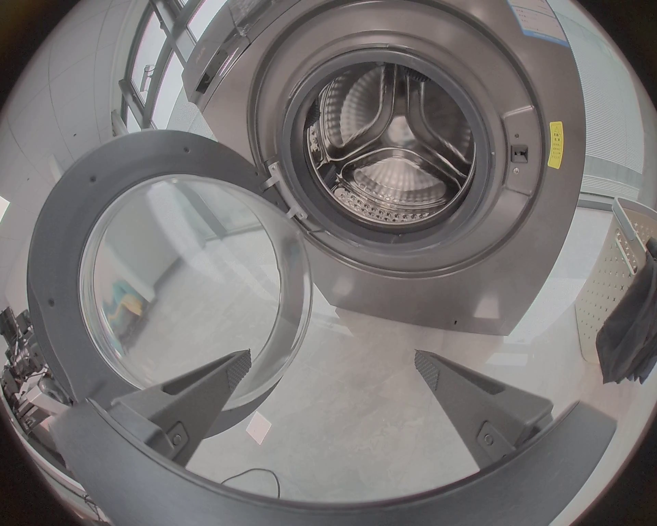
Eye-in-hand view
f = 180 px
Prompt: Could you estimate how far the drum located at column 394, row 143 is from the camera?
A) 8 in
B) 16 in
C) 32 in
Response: B

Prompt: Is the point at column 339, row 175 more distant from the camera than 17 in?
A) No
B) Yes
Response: B

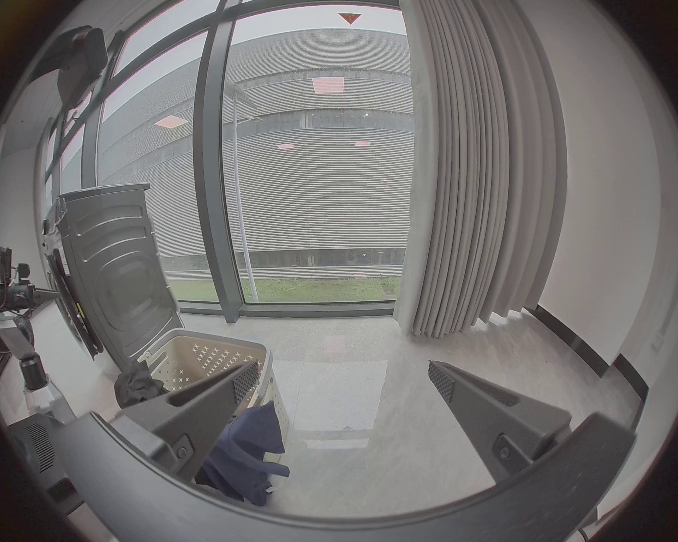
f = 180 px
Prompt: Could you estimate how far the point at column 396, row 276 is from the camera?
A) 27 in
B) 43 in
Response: B

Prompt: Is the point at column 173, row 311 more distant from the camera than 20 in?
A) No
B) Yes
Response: B

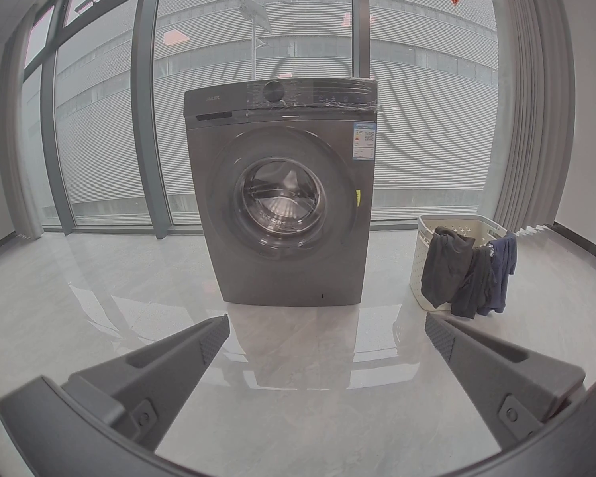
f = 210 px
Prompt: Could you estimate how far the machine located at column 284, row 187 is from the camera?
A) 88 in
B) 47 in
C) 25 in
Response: C

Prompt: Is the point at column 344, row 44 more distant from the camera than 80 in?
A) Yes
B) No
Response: B

